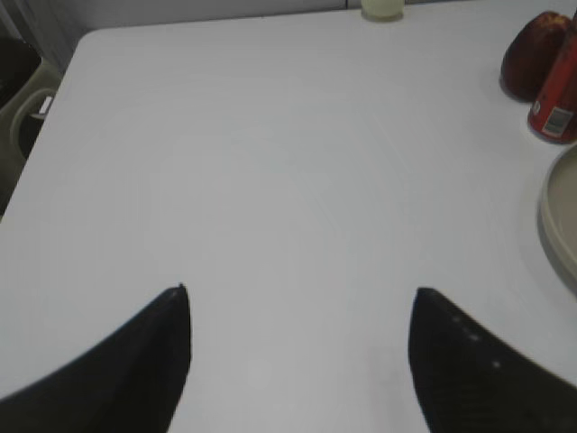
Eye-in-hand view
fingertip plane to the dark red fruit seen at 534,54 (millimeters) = 371
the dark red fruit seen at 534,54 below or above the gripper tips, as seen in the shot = above
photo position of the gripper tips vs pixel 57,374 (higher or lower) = higher
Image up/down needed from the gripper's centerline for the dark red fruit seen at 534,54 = up
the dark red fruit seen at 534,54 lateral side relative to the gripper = right
